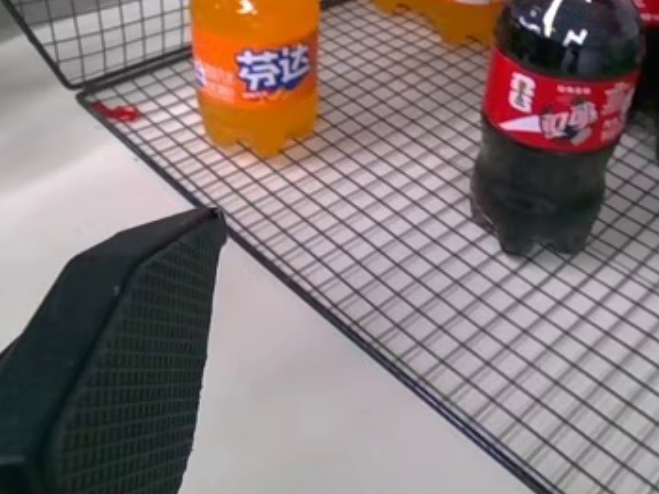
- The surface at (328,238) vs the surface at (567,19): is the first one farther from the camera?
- Yep.
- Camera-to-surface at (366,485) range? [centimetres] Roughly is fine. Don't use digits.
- Twenty-six centimetres.
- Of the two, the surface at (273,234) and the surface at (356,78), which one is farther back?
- The surface at (356,78).
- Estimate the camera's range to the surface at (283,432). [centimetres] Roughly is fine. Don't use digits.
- Twenty-eight centimetres.
